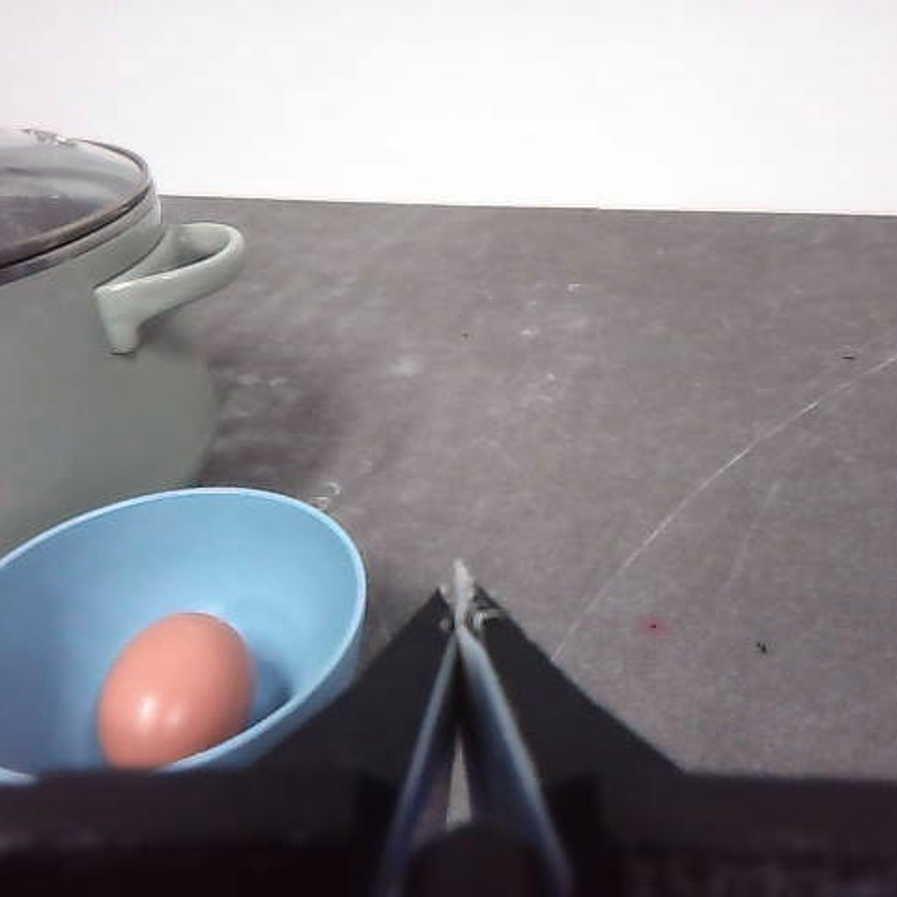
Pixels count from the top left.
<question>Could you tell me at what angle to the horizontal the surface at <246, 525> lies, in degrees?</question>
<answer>72</answer>
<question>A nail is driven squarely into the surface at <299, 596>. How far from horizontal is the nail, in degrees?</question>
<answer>23</answer>
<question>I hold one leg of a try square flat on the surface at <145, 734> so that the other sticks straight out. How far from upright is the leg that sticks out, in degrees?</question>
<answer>35</answer>
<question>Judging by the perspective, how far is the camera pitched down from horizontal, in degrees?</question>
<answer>32</answer>
